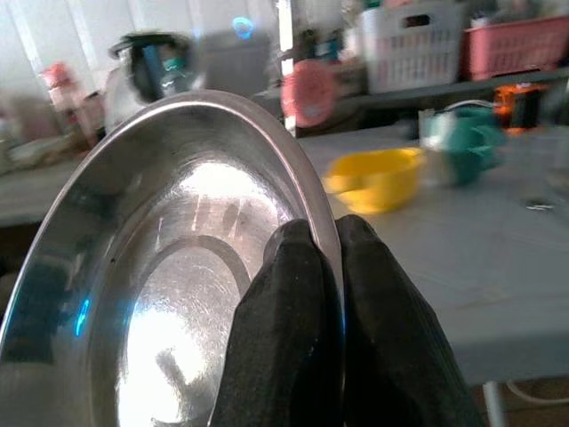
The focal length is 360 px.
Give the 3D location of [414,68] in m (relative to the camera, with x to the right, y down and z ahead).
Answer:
(0.322, -0.352, 0.903)

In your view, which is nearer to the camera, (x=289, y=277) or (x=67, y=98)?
(x=289, y=277)

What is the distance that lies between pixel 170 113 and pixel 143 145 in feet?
0.089

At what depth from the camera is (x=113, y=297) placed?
173 mm

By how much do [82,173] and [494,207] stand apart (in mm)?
425

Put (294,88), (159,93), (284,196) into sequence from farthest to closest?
(159,93)
(294,88)
(284,196)

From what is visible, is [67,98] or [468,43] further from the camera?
[67,98]

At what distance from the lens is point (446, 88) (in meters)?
0.924

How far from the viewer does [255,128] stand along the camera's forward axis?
0.106m

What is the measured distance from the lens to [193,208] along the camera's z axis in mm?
161

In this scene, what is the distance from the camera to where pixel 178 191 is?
0.167 meters

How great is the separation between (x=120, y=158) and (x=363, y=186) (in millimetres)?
292

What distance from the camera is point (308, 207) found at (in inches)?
3.36

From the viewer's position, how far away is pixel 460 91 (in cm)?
93.3

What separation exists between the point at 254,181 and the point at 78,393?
0.407 ft

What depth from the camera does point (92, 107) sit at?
119.4 cm

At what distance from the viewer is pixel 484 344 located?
0.810 ft

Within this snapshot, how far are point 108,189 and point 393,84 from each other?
2.899 ft

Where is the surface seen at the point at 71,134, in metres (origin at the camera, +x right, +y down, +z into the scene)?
(-0.681, -0.234, 1.141)

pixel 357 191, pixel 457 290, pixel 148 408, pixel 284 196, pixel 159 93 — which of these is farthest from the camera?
pixel 159 93

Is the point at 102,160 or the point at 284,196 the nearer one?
the point at 284,196

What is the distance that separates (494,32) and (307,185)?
1.026 m

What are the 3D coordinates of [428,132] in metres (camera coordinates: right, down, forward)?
(0.188, -0.100, 0.479)
